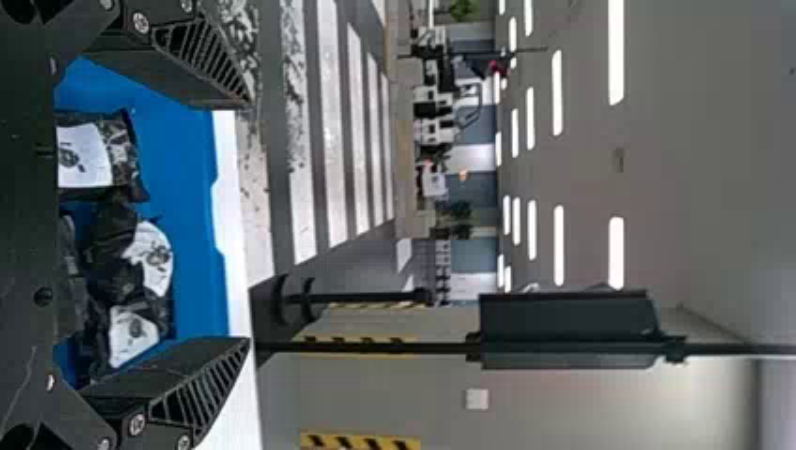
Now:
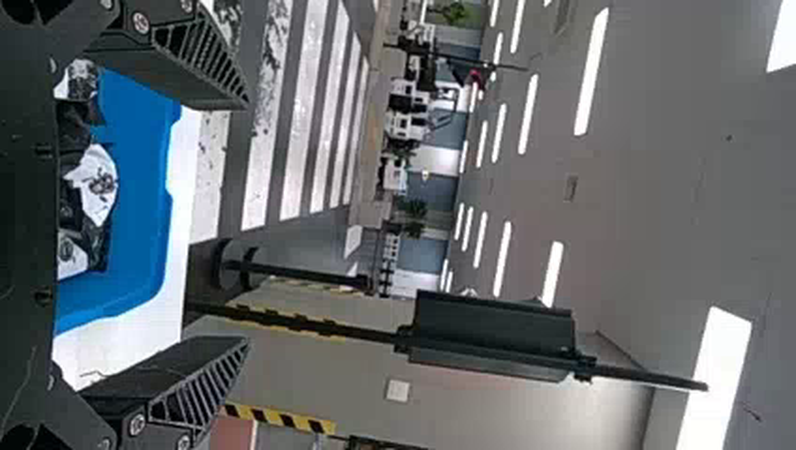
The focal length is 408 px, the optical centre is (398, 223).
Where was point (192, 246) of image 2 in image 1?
[251, 289]
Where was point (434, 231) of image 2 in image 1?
[483, 229]
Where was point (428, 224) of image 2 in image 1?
[476, 223]
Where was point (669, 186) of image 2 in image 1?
[730, 137]
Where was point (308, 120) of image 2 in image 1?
[340, 147]
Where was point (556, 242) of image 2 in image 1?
[614, 218]
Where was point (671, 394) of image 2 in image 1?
[781, 364]
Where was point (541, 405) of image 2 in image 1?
[635, 396]
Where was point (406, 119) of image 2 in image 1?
[434, 123]
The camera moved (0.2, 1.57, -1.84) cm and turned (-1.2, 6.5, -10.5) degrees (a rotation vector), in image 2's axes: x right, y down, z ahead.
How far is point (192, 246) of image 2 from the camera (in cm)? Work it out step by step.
Same point in image 1: (251, 289)
Lens distortion: small
With the camera's turn undone = (251, 289) rotated by (1.2, -6.5, 10.5) degrees = (187, 250)
Disparity in x = 187 - 192 = -5 px, too small to triangulate
Depth ≈ 210.3 cm
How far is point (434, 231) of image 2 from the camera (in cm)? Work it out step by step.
Same point in image 1: (483, 229)
Lens distortion: small
With the camera's turn undone = (483, 229) rotated by (1.2, -6.5, 10.5) degrees = (434, 231)
Disparity in x = 434 - 434 = 0 px, too small to triangulate
Depth ≈ 1145.1 cm
